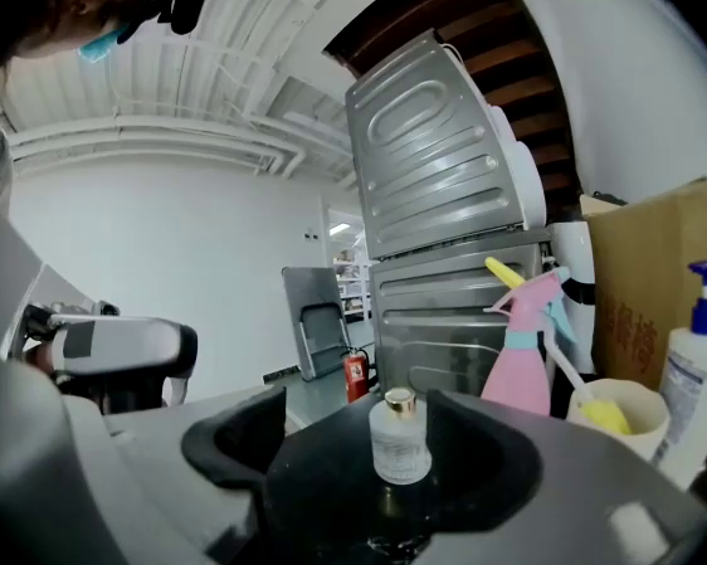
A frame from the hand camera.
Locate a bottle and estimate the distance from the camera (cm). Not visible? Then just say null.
(400, 439), 15.5 centimeters
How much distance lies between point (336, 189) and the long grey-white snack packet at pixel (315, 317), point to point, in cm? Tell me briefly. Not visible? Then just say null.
null
